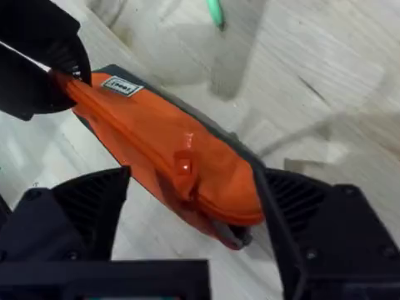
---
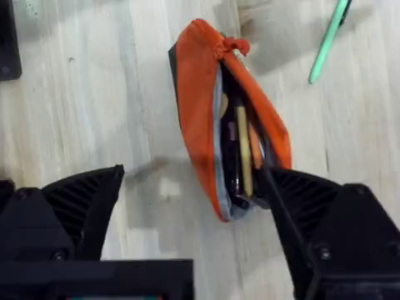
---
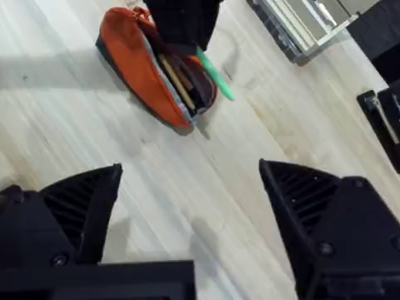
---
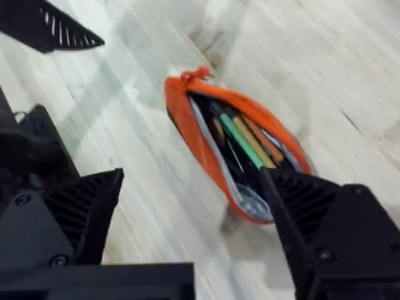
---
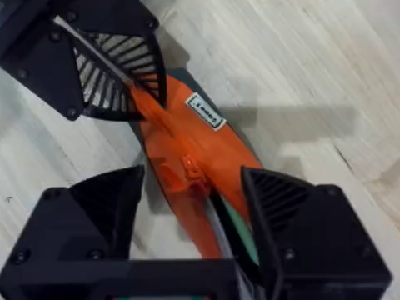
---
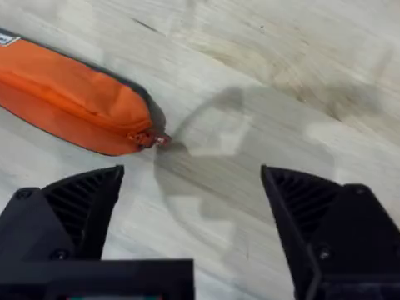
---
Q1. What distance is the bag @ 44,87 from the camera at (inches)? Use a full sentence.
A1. The bag @ 44,87 lies at roughly 10.4 in from the camera.

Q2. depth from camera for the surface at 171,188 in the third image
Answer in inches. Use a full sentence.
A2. The estimated depth of the surface at 171,188 in the third image from the camera is 20.4 in.

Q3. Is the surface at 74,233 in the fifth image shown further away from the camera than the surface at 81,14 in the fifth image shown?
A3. no

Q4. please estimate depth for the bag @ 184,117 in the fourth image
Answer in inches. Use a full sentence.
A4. The camera sees the bag @ 184,117 in the fourth image at a depth of 15.4 in.

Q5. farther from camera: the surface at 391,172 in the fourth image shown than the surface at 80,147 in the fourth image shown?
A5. no

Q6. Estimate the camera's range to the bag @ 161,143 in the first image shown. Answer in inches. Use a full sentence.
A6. Looking through the camera, the bag @ 161,143 in the first image shown is about 8.7 in away.

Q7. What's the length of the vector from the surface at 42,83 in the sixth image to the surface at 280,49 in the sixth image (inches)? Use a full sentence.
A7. The 3D distance between the surface at 42,83 in the sixth image and the surface at 280,49 in the sixth image comes to 9.4 in.

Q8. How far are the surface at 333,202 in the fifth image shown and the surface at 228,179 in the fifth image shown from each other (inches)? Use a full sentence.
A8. The 3D distance between the surface at 333,202 in the fifth image shown and the surface at 228,179 in the fifth image shown comes to 3.5 in.

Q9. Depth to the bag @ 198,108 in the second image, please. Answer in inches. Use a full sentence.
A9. The depth of the bag @ 198,108 in the second image is 13.0 in.

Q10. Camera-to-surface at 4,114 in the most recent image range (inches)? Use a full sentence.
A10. The surface at 4,114 in the most recent image lies at roughly 14.0 in from the camera.

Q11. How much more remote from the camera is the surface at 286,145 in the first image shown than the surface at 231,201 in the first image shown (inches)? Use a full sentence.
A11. With the surface at 231,201 in the first image shown set to zero depth, the surface at 286,145 in the first image shown sits at 2.1 in.

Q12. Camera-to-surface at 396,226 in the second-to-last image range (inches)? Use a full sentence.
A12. Looking through the camera, the surface at 396,226 in the second-to-last image is about 12.2 in away.

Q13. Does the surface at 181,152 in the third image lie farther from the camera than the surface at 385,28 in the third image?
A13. no

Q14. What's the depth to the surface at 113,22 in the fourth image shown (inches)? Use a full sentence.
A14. The photo places the surface at 113,22 in the fourth image shown at a depth of 21.0 in.

